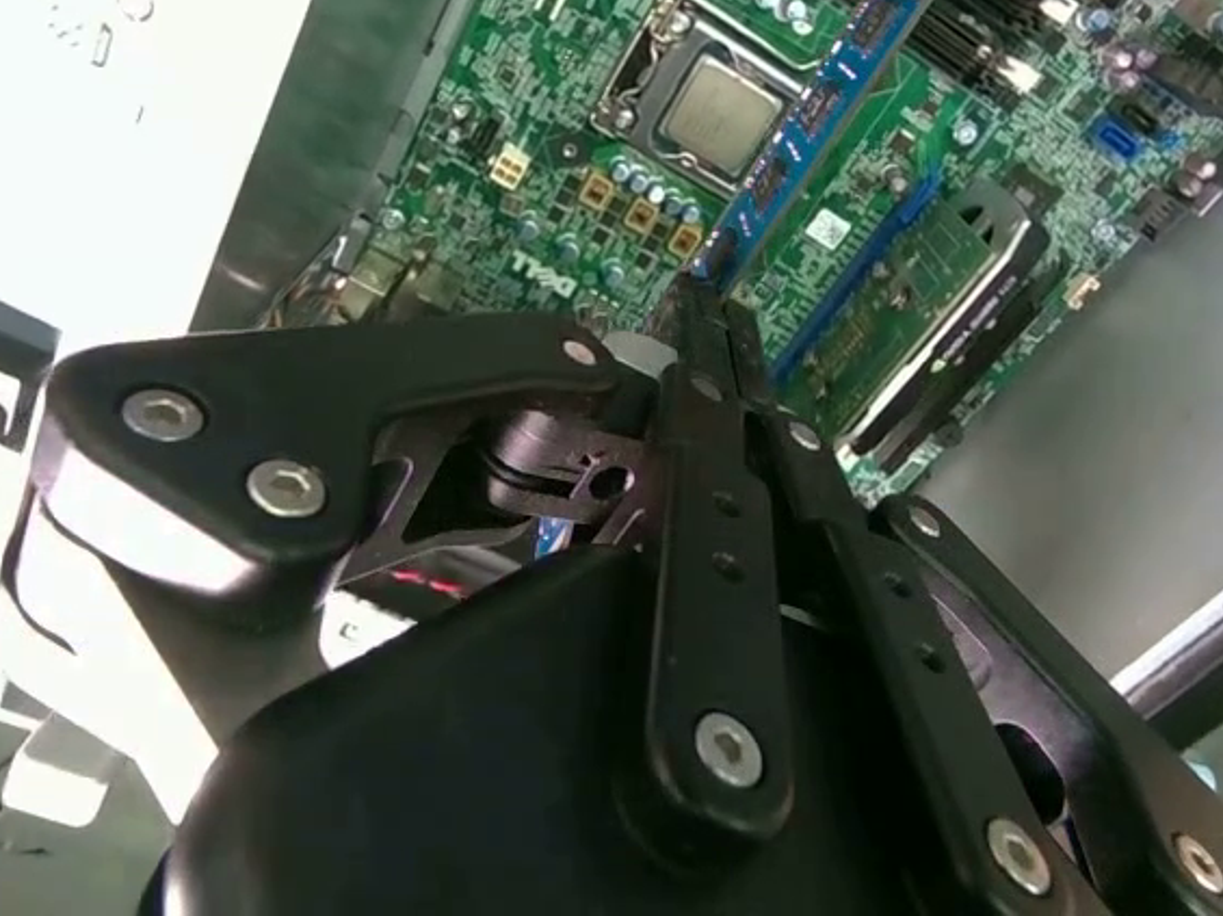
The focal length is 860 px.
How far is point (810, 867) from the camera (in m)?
0.068
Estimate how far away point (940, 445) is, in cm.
35.8
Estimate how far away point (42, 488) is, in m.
0.072
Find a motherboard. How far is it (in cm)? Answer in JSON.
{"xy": [659, 16], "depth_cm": 27.8}
